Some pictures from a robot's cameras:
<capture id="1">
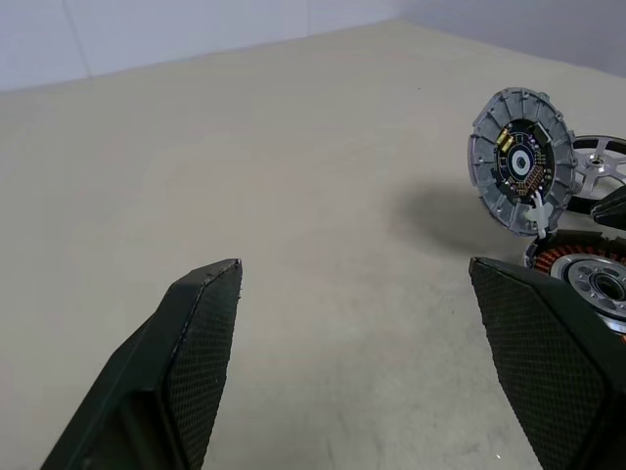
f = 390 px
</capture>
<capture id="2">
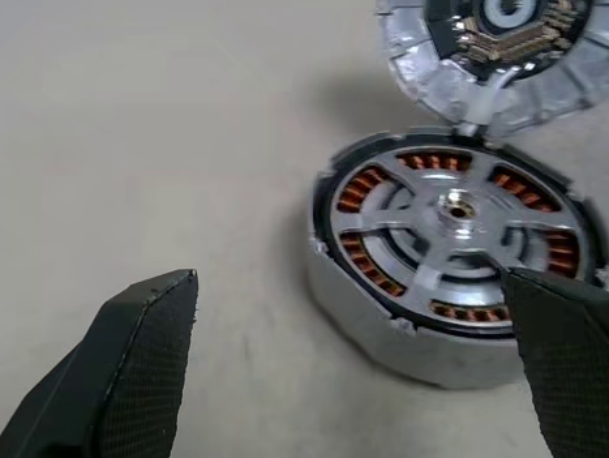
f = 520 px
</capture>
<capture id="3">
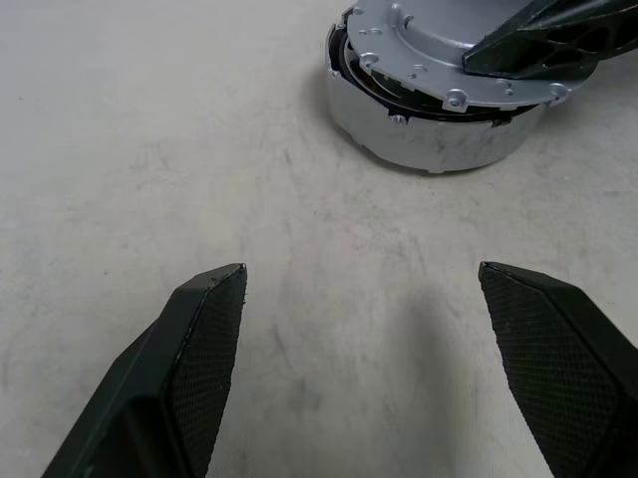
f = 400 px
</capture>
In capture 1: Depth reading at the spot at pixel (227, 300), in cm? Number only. 9.0
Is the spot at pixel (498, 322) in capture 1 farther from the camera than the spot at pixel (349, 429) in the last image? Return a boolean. False
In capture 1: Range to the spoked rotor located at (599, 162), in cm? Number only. 28.9
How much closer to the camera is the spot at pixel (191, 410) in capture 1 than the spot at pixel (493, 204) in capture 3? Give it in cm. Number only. 9.0
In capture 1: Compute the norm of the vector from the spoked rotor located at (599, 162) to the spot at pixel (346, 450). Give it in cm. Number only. 27.8
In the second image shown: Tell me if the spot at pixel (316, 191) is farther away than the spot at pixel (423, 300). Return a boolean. True
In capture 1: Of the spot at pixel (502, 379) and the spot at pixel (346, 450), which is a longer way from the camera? spot at pixel (346, 450)
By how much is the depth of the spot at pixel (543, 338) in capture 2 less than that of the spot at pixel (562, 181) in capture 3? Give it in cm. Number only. 7.4
